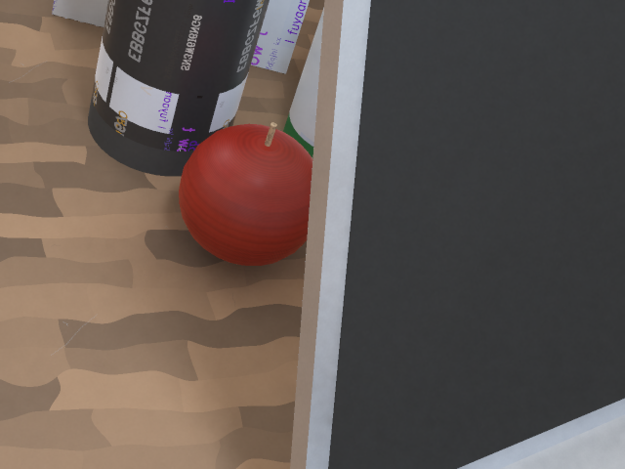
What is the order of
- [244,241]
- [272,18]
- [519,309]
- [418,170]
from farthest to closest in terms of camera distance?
[272,18]
[244,241]
[519,309]
[418,170]

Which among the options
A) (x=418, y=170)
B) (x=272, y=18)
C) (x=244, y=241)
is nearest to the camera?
(x=418, y=170)

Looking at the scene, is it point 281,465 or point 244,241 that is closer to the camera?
point 281,465

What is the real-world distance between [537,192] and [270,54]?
0.245 meters

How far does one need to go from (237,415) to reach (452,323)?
96 millimetres

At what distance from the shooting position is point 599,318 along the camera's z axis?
0.402 metres

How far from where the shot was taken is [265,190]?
423 millimetres

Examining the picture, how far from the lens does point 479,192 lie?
0.336 m

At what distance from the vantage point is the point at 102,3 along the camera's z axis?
0.547m

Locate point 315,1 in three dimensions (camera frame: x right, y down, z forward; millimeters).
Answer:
(2, -136, 637)

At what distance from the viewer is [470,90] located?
316 millimetres

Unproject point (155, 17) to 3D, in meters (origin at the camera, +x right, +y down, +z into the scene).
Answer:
(-0.063, -0.087, 0.434)

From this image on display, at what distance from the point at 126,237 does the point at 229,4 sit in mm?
105

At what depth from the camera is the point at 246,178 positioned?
423 millimetres

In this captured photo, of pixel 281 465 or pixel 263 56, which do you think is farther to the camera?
pixel 263 56

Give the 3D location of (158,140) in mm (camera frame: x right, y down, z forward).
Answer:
(-67, -41, 473)

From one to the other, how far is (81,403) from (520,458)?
6.42 inches

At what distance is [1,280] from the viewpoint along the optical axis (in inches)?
16.41

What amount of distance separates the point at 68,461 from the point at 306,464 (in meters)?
0.086

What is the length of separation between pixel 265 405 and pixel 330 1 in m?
0.179

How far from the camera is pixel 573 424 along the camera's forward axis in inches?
16.59

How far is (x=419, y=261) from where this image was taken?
332mm
